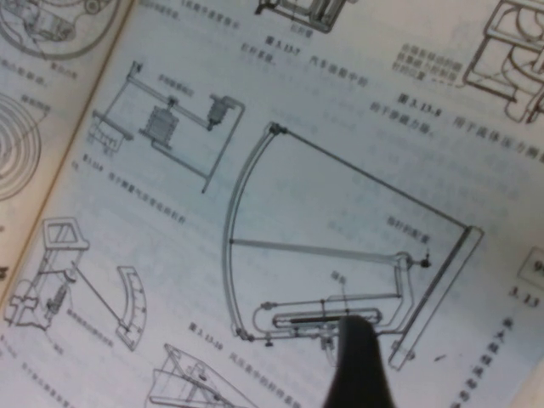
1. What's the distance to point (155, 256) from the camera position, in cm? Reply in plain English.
Along the camera's viewing axis, point (155, 256) is 19.0 centimetres out.
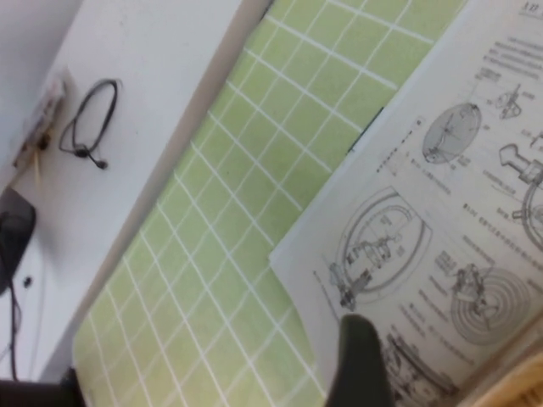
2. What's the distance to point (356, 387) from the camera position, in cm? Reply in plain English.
Along the camera's viewing axis, point (356, 387) is 8.6 centimetres out.
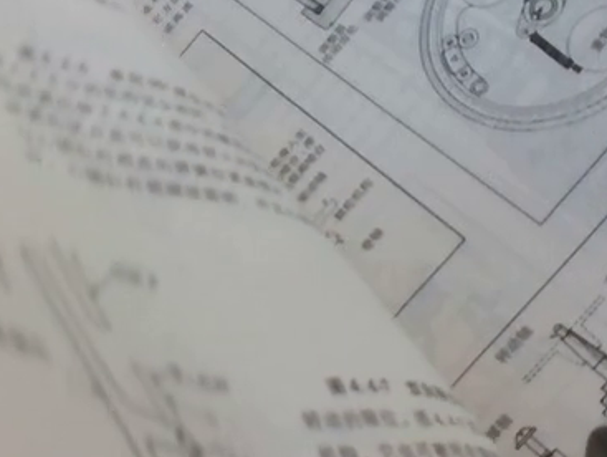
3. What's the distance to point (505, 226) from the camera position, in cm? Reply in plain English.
Along the camera's viewing axis, point (505, 226) is 18.7 centimetres out.
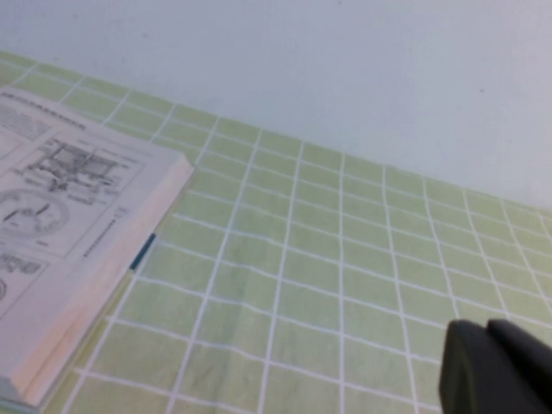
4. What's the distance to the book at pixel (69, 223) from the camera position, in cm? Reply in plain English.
Along the camera's viewing axis, the book at pixel (69, 223) is 34.5 centimetres out.
